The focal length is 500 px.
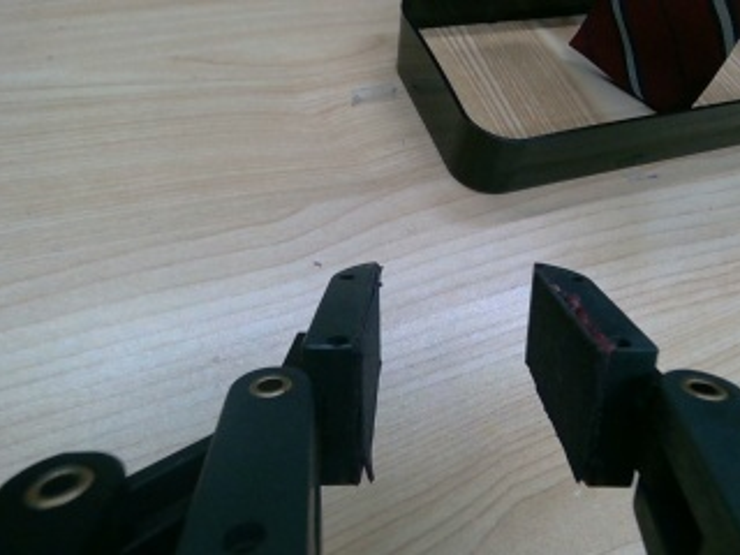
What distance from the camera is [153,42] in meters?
0.230

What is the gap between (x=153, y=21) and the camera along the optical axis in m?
0.237

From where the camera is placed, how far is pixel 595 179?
8.29 inches

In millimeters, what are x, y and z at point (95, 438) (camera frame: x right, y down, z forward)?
(-76, 45, 145)

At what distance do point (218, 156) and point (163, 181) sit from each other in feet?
0.075

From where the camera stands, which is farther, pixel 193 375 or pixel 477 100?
pixel 477 100

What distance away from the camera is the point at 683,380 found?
0.219ft

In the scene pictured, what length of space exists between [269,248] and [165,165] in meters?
0.055

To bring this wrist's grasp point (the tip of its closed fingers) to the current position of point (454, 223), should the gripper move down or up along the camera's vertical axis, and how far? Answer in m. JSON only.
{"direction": "up", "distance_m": 0.029}

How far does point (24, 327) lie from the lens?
16.0cm

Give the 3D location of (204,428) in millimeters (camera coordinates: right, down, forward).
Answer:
(-47, 44, 148)

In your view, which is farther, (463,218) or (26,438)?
(463,218)

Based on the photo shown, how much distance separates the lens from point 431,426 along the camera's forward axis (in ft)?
0.500

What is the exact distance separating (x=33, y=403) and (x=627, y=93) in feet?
0.857

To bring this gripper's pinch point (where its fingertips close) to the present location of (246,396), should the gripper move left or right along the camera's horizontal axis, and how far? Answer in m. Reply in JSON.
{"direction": "left", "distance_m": 0.035}

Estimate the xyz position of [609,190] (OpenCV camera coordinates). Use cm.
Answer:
(10.3, -3.7, 20.8)

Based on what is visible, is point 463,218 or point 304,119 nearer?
point 463,218

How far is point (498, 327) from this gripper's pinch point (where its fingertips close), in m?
0.065

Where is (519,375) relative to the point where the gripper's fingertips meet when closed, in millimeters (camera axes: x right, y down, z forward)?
(31, 25, 50)

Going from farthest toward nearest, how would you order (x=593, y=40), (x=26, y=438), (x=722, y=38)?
(x=593, y=40) → (x=722, y=38) → (x=26, y=438)

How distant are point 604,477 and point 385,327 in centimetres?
9.9

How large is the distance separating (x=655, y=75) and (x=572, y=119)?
42 millimetres

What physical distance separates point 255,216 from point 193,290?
1.40 inches

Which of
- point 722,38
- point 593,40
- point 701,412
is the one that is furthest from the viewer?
point 593,40

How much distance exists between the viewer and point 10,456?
0.141 metres

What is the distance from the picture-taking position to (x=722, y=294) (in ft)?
0.608

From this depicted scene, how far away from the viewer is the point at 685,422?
0.059 m
